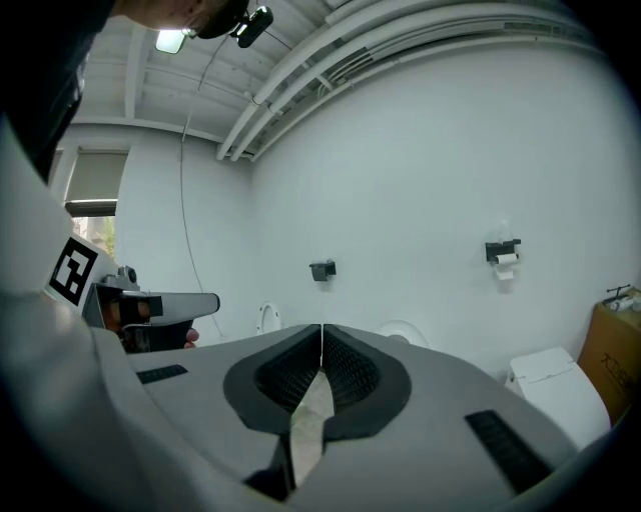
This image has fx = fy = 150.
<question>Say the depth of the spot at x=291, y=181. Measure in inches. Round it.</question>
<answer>54 inches or so.</answer>
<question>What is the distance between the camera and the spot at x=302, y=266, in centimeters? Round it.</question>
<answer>The depth is 133 centimeters.</answer>
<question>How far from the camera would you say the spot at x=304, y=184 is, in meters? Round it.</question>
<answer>It's about 1.26 meters away.</answer>
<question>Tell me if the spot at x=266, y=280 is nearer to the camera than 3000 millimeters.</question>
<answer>Yes</answer>
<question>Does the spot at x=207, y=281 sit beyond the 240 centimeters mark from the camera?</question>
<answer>No</answer>
